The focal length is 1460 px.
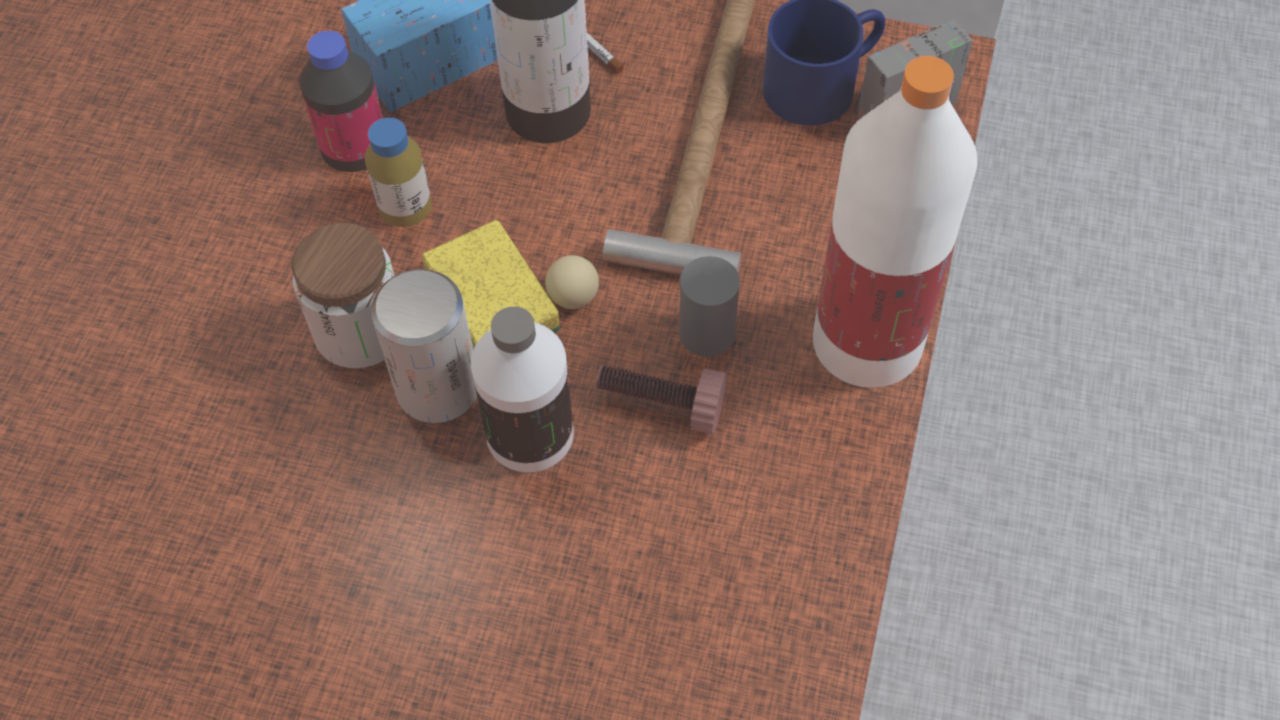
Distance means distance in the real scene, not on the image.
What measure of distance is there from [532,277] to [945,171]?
0.371m

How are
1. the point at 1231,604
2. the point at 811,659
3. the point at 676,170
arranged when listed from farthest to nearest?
the point at 1231,604 → the point at 676,170 → the point at 811,659

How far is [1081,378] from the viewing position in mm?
1998

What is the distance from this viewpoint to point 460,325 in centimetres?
105.1

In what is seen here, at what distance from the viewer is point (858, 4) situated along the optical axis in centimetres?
167.6

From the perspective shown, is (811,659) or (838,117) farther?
(838,117)

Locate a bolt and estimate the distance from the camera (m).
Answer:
[672,393], 1.112 m

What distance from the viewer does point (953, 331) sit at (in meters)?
2.040

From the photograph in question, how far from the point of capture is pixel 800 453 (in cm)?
111.8

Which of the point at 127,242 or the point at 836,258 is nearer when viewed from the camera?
the point at 836,258

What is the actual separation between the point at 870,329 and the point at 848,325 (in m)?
0.018

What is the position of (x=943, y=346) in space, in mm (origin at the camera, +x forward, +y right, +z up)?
(2027, 420, 19)

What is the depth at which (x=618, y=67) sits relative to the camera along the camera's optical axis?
1311 millimetres

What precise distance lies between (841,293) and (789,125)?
272mm

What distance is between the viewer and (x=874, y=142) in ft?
3.096

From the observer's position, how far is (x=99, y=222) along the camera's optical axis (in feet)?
4.067

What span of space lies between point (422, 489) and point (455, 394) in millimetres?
76

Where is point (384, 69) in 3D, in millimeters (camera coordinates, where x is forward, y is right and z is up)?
(1253, -219, 249)
